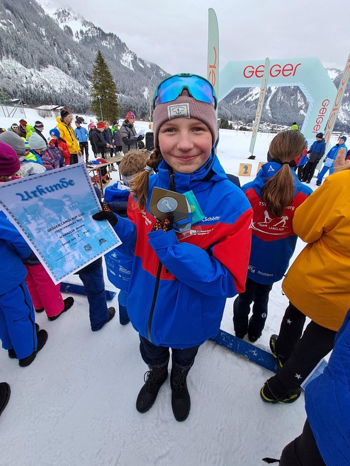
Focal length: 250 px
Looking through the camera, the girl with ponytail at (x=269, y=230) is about 1.530 meters away.
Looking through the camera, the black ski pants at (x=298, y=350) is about 1.312 meters away.
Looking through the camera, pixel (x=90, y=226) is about 1.000 meters away.
